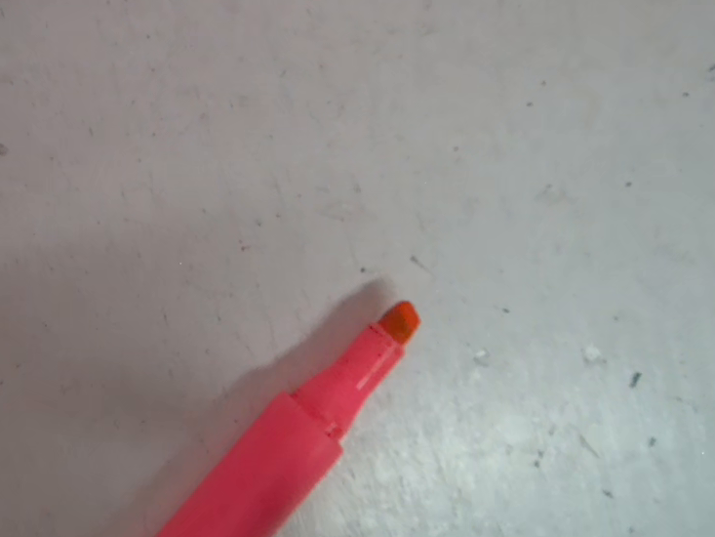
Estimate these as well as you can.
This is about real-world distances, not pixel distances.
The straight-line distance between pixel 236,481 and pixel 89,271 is 4.5 centimeters.
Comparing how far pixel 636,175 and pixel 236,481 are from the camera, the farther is pixel 636,175.
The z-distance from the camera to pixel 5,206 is 10.9 centimeters.
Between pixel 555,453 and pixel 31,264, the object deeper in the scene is pixel 555,453.
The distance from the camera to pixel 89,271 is 11.5 centimeters.
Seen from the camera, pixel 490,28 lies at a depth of 13.5 centimeters.
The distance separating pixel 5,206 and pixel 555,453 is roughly 11.5 centimeters.
